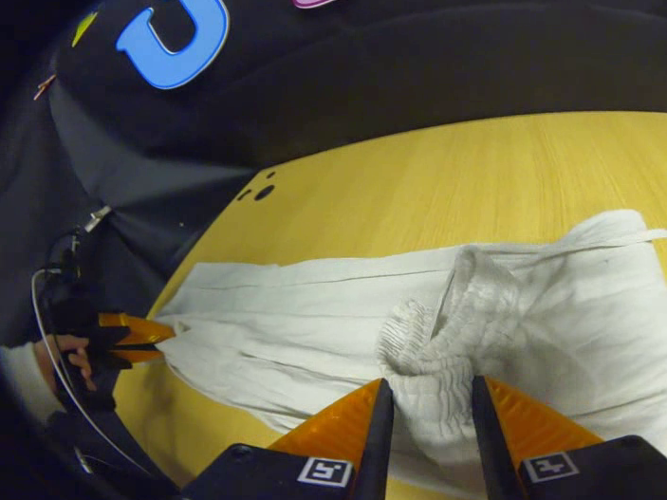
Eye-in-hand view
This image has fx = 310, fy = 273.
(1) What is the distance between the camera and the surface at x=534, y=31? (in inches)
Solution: Approx. 10.1 in.
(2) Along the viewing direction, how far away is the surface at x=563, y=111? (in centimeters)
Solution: Approx. 35.0 cm.
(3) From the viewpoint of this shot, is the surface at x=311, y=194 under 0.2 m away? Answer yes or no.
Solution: No.
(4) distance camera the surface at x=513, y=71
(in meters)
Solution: Approx. 0.333 m.
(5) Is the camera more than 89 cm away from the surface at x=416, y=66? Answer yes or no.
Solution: No.
